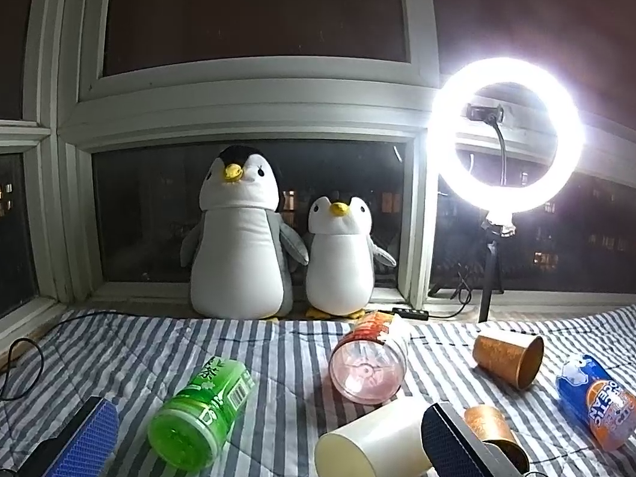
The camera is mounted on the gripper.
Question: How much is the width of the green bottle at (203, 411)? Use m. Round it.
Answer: 0.06 m

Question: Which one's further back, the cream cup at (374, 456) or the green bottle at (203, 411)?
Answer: the green bottle

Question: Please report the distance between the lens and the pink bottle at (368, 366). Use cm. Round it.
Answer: 39 cm

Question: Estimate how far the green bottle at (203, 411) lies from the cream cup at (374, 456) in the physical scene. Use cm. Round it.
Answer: 15 cm

